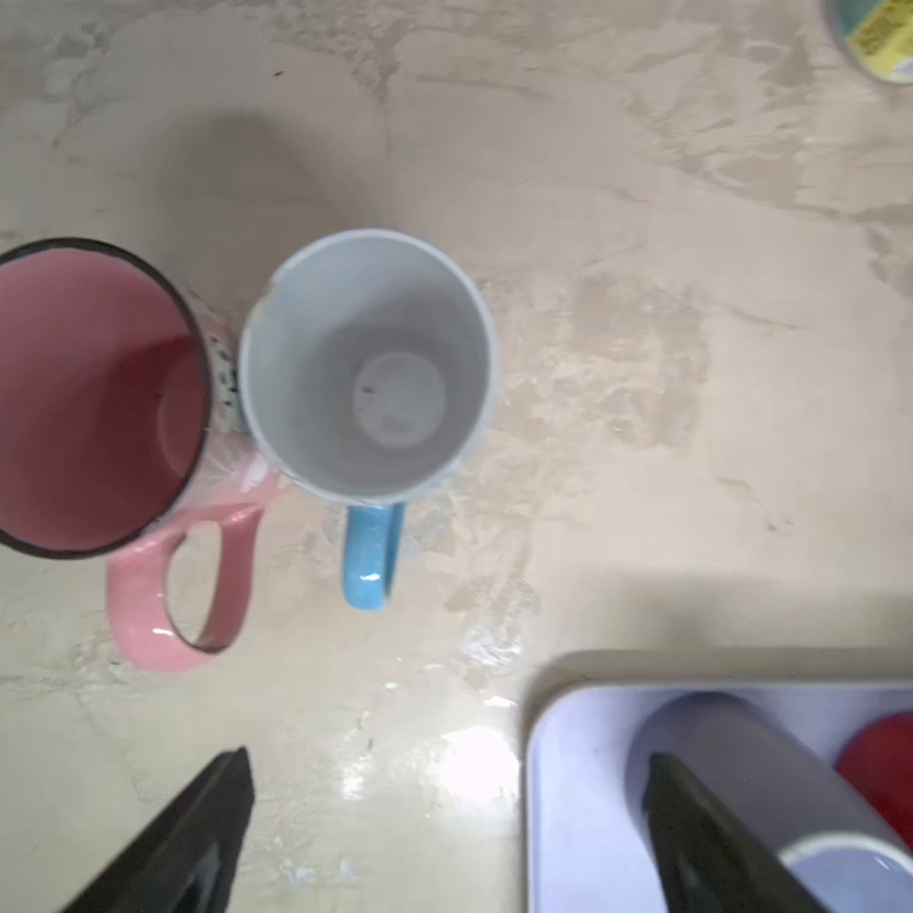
(1) Suppose a hand presses on the camera-view right side of the pink mug and shoves it sideways; will the pink mug go toward the gripper or away from the gripper?
(A) toward the gripper (B) away from the gripper
Solution: (B)
(2) Sweeping sideways from the photo's centre, which direction gets you to the edge without ever passing the handle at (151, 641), left or right?
(A) right (B) left
Solution: (A)
(3) Suppose the pink mug gets flicked horizontally so it leaves the picture as soon as possible. Does it go right or left?
(A) left (B) right
Solution: (A)
